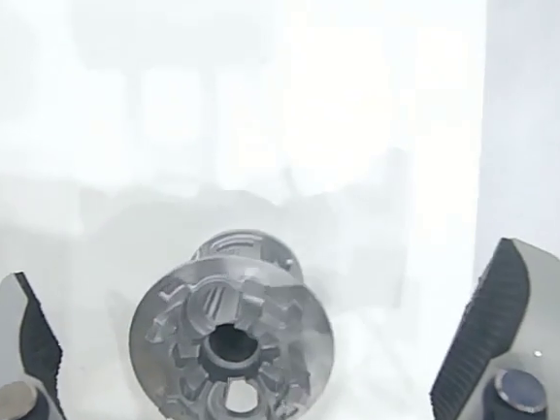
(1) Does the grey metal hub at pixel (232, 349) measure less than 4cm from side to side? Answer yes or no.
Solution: No
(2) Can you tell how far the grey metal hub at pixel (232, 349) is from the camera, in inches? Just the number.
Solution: 4.9
